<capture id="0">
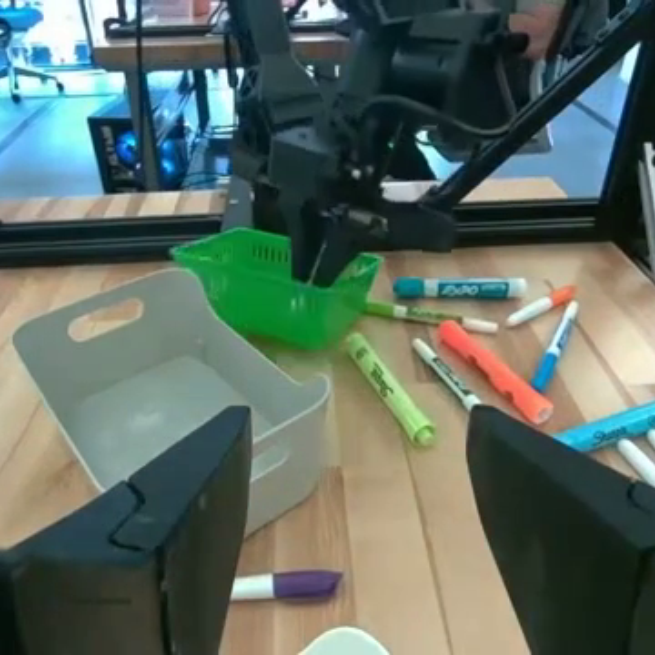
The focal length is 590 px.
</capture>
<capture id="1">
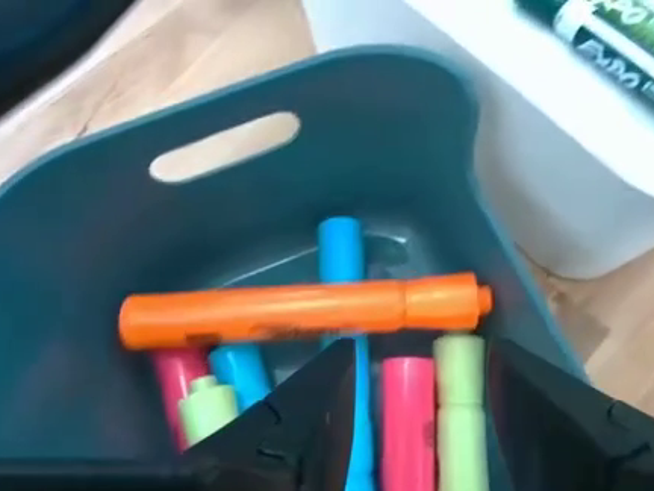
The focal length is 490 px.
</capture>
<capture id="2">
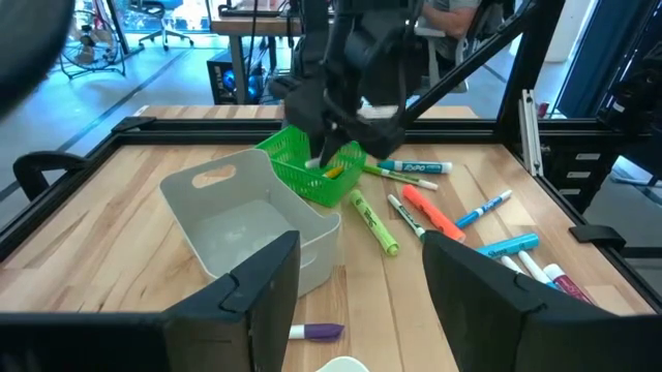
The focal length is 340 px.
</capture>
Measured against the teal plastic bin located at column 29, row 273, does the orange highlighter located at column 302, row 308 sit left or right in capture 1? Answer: right
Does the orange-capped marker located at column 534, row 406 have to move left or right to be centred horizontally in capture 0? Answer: left
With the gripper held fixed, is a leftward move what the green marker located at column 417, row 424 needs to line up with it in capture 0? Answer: yes
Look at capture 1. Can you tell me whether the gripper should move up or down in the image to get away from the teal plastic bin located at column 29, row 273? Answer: down
